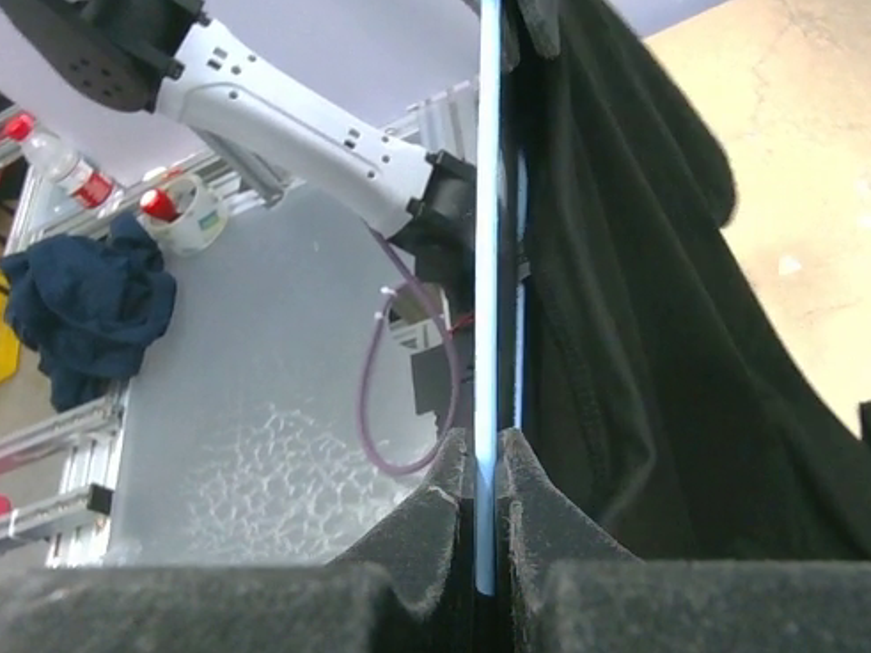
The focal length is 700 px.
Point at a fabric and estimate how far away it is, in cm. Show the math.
Pixel: (87, 302)
Edges: (58, 237), (128, 376)
Size in the image = √((128 − 58)² + (376 − 237)²) = 156 px
True size ≈ 17.3 cm
Distance = focal length × true size / size in the image = 700 × 17.3 / 156 = 77.6 cm
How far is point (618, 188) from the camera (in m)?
0.219
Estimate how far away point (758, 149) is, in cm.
62.8
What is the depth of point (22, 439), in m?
0.837
